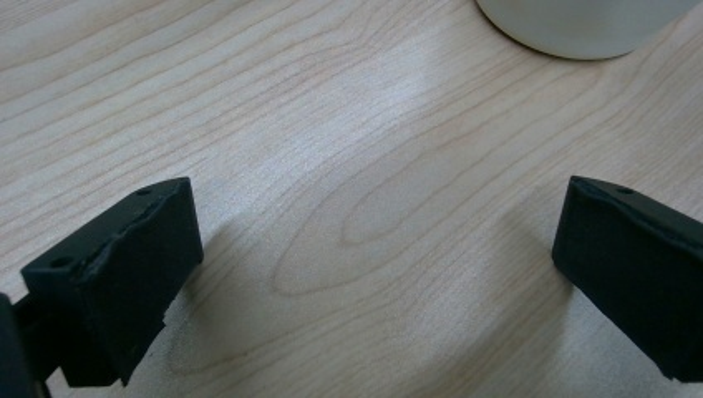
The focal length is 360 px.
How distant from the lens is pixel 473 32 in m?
0.13

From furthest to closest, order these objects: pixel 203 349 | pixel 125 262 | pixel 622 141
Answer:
pixel 622 141 > pixel 203 349 > pixel 125 262

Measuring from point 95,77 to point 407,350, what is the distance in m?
0.13

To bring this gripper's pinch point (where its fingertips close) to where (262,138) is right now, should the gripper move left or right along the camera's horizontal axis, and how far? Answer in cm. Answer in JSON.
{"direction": "left", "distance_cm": 3.7}

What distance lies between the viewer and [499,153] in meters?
0.11

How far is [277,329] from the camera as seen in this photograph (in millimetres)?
91

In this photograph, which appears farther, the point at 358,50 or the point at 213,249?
the point at 358,50

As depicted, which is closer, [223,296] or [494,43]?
[223,296]

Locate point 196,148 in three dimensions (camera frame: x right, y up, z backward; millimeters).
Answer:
(-47, 15, -109)

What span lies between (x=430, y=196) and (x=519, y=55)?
6.4 centimetres

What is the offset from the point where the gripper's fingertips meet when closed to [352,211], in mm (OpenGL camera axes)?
(-10, -2, 9)

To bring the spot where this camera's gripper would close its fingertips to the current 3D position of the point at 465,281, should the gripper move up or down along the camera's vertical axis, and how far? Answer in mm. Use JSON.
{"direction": "down", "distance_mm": 20}

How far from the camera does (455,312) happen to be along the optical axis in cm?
9.3

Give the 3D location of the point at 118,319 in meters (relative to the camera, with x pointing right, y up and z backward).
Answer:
(-0.039, -0.020, -0.060)

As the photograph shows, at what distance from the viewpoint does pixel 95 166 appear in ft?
0.35

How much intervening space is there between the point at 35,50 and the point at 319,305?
5.09 inches

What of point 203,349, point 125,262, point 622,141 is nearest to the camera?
point 125,262

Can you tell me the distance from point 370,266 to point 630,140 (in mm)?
93

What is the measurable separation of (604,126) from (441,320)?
83 mm

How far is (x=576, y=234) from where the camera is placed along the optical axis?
0.251 ft

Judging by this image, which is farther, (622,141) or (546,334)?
(622,141)

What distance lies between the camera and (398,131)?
0.369ft

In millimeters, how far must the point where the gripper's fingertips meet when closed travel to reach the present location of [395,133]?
23

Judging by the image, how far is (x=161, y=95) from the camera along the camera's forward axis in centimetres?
11.6

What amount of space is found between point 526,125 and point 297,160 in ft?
0.24

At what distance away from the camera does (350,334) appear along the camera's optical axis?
91 mm

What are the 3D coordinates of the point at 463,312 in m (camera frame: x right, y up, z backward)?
(0.029, -0.029, -0.093)
